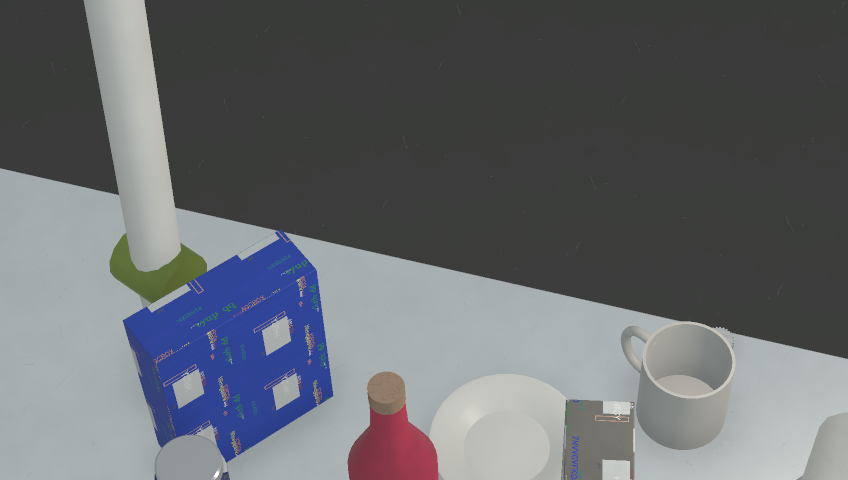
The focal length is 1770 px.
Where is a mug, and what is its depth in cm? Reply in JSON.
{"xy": [682, 372], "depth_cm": 174.2}
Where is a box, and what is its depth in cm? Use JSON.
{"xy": [235, 349], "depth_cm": 158.5}
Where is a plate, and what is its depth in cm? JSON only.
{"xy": [500, 430], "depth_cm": 171.3}
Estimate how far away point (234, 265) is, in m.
1.586
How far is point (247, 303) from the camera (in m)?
1.560
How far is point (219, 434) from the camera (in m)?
1.663
